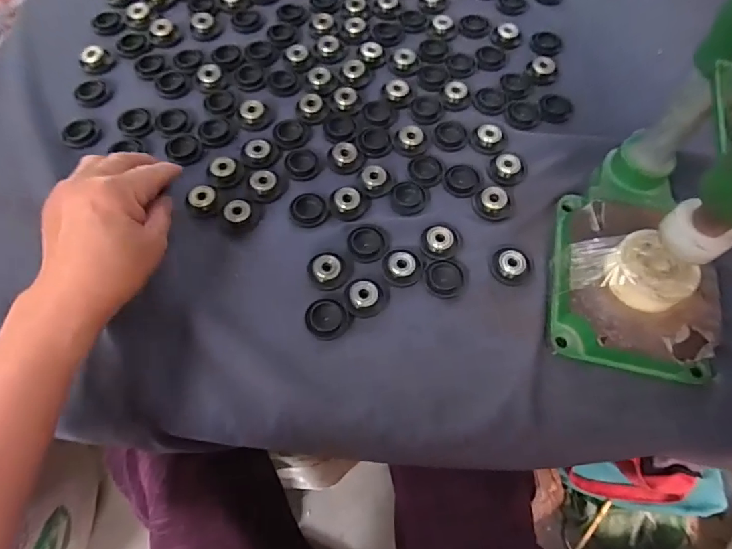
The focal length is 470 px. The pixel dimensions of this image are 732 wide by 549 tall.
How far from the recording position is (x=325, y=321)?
1.190 ft

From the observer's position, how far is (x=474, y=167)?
0.429 meters

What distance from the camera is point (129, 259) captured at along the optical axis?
12.25 inches

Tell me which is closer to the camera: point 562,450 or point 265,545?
point 562,450

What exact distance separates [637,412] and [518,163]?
22.3cm

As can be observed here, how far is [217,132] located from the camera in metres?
0.441

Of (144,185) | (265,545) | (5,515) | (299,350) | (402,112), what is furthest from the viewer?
(402,112)

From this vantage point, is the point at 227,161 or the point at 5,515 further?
the point at 227,161

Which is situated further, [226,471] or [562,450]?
[226,471]

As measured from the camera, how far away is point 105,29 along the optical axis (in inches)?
19.35

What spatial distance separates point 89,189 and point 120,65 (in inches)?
9.59

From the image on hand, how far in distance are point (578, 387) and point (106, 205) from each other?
1.135ft

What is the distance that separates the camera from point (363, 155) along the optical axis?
16.99 inches

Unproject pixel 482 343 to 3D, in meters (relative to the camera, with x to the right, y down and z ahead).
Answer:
(0.089, 0.052, 0.360)

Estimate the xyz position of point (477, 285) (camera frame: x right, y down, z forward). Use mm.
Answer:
(91, 9, 382)

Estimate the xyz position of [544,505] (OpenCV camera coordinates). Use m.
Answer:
(0.271, 0.350, 0.714)

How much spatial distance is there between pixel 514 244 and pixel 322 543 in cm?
58.3

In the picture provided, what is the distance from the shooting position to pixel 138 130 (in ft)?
1.439

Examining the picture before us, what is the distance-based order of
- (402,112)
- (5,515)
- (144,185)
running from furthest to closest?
(402,112) > (144,185) > (5,515)

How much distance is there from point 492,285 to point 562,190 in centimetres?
11.7

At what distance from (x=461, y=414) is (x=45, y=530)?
0.479 metres

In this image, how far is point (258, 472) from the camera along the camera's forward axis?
0.409 m

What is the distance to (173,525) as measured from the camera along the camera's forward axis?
37.9cm
